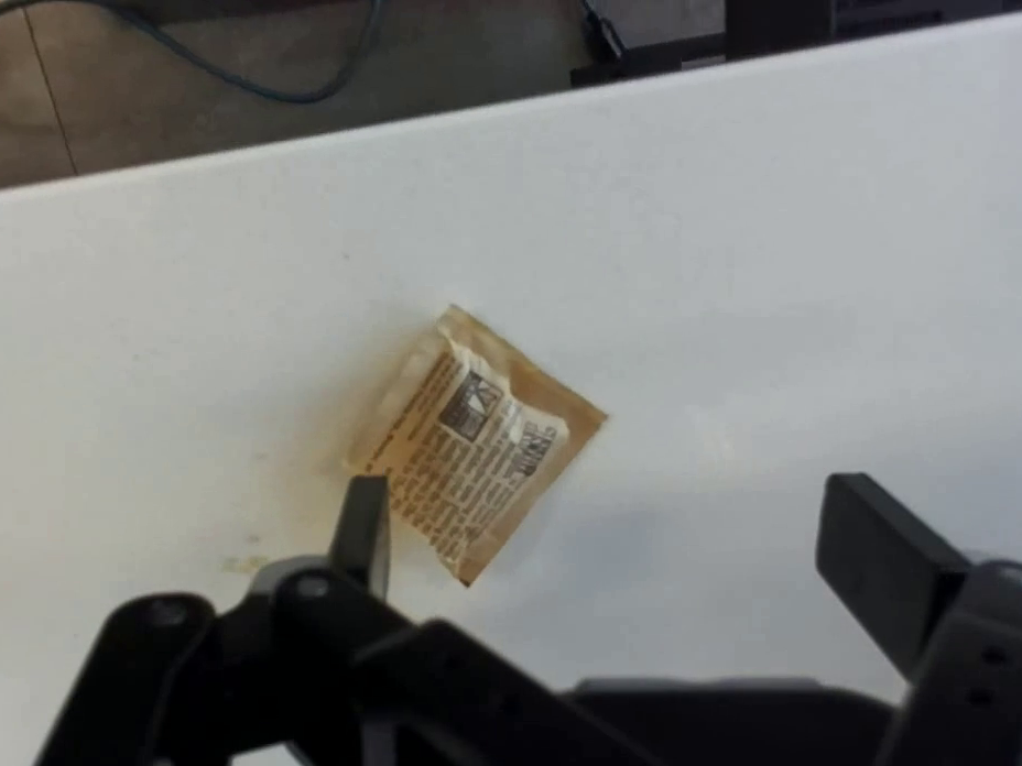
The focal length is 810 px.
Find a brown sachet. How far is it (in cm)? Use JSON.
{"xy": [480, 451], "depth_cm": 19.1}
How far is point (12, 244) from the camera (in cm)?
18.4
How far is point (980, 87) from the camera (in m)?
0.168
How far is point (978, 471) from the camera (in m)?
0.201
